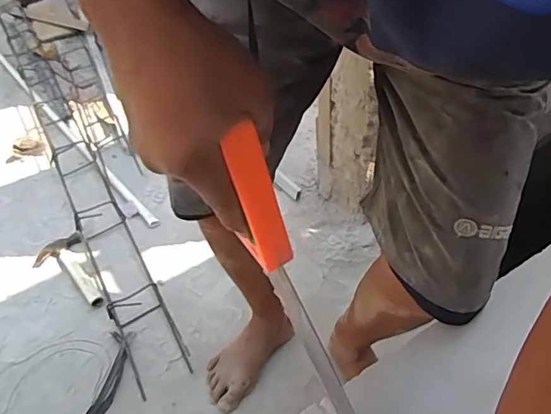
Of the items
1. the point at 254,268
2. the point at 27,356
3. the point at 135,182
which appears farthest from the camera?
the point at 135,182

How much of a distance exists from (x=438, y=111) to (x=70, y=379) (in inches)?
35.67

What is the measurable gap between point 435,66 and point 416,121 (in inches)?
9.68

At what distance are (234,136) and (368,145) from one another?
83.3 cm

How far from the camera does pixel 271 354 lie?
96.6cm

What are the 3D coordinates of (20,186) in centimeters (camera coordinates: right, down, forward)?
(-75.0, -5.9, 152.8)

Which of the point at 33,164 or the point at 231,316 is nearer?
the point at 231,316

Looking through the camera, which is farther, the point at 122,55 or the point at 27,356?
the point at 27,356

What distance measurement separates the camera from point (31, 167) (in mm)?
1613

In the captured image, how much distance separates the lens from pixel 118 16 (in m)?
0.253

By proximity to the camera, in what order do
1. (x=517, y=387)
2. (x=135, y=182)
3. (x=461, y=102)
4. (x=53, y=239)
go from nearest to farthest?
(x=517, y=387) → (x=461, y=102) → (x=53, y=239) → (x=135, y=182)

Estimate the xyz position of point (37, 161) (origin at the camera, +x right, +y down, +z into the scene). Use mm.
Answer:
(-745, -142, 1624)

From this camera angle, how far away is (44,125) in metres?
1.751

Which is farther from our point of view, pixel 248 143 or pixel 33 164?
pixel 33 164

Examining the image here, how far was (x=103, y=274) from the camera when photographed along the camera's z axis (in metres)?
1.198

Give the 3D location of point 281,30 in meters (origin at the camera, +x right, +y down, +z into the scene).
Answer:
(0.007, -0.184, 0.518)

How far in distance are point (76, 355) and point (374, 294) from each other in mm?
706

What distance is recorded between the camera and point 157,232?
1.303 meters

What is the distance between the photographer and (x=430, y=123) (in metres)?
0.457

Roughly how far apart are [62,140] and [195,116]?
5.235 feet

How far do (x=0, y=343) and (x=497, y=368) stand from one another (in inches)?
39.52

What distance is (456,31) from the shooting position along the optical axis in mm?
205

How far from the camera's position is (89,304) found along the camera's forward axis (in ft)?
3.735
